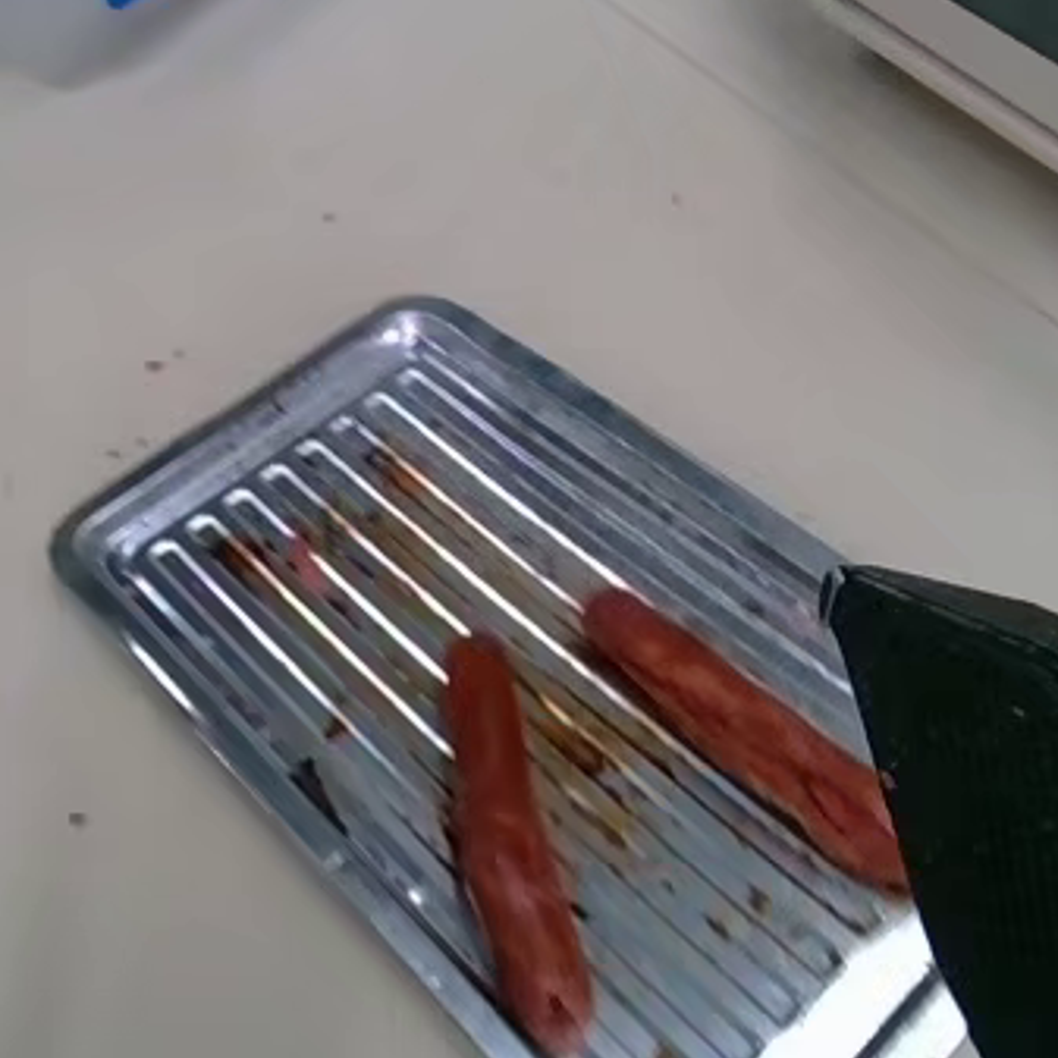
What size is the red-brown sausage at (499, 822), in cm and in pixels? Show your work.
Real size ≈ 9.1 cm
Opposite edges: (454, 644), (559, 1055)
Size in the image = √((559 − 454)² + (1055 − 644)²) = 424 px
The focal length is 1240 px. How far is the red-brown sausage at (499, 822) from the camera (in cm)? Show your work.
Depth = focal length × real size / size in the image = 1240 × 9.1 / 424 = 26.6 cm
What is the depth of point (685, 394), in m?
0.339
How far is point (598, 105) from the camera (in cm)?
42.9
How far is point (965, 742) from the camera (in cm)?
8.2
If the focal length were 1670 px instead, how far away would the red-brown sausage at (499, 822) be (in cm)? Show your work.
Depth = focal length × real size / size in the image = 1670 × 9.1 / 424 = 35.8 cm
